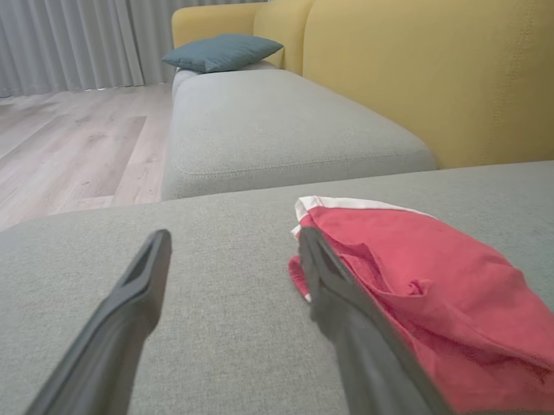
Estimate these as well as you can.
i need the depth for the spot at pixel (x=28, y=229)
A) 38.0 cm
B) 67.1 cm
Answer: A
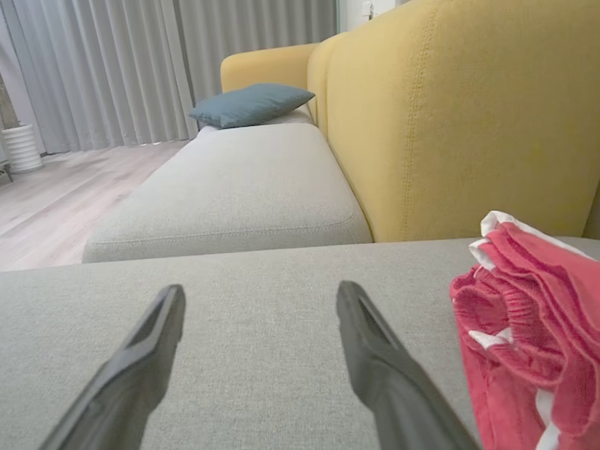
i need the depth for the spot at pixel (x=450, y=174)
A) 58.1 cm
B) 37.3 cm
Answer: A
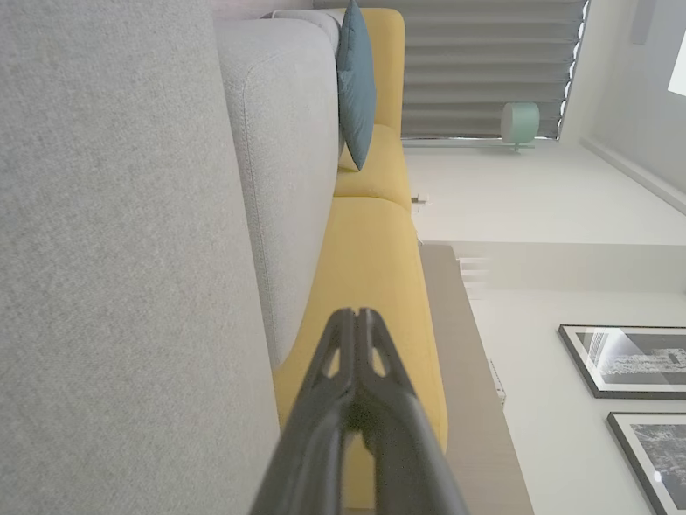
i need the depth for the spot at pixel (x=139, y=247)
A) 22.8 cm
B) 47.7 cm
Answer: A
